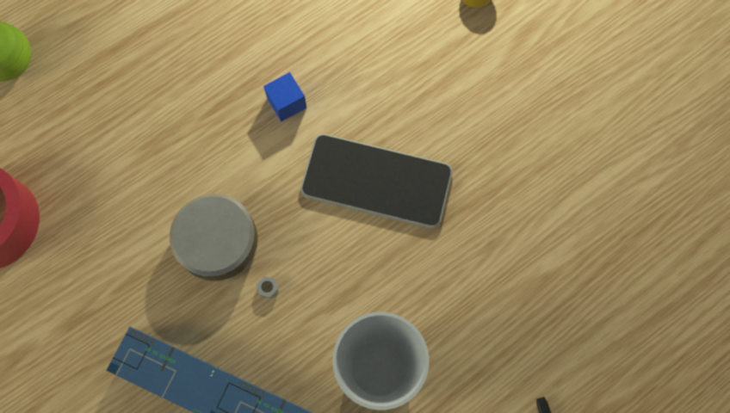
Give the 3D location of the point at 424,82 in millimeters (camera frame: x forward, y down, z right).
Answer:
(854, -137, 66)

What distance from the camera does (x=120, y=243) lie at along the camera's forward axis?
2.638ft

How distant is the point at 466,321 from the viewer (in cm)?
78.2

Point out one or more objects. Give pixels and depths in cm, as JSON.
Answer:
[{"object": "nut", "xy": [262, 283], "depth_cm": 78.5}, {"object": "phone", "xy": [377, 181], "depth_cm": 81.4}]

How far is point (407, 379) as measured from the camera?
737mm

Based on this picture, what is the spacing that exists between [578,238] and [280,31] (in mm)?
398

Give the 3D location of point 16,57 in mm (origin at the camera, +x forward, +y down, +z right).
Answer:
(816, -157, -367)

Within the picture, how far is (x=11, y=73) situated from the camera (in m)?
0.823

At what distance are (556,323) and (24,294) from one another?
1.775ft

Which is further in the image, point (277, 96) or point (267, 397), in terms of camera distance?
point (277, 96)

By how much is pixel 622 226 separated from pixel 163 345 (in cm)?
48.0

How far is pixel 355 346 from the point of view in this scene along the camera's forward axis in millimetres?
743

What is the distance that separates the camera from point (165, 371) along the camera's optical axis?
2.402ft

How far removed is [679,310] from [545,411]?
17.6 centimetres

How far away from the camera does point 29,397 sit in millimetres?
761

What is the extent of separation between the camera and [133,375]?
2.398ft

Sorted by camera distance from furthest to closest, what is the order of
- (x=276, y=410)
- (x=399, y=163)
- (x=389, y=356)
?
(x=399, y=163), (x=389, y=356), (x=276, y=410)

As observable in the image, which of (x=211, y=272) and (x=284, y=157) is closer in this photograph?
(x=211, y=272)
